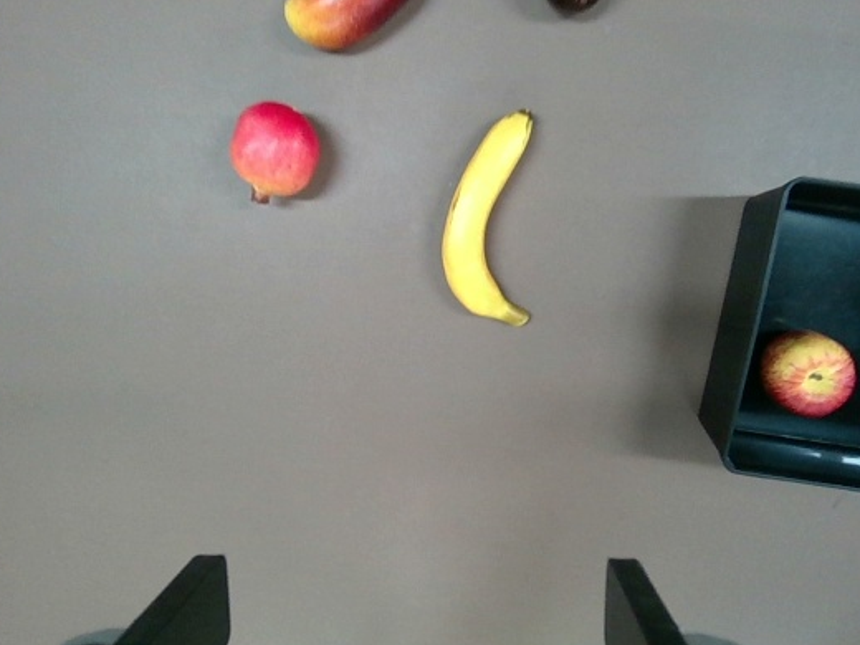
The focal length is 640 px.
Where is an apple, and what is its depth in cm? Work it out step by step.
Position in the image: (807, 374)
Endpoints: (808, 331), (808, 417)
Apparent span = 417 - 331 = 86 px
Physical span ≈ 7.5 cm
Distance from the camera = focal length · physical span / apparent span = 640 · 7.5 / 86 = 55.8 cm
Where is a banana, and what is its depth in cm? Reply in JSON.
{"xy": [482, 222], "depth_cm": 57.2}
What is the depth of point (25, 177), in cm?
62.4
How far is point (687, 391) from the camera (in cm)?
62.3
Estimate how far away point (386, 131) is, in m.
0.595
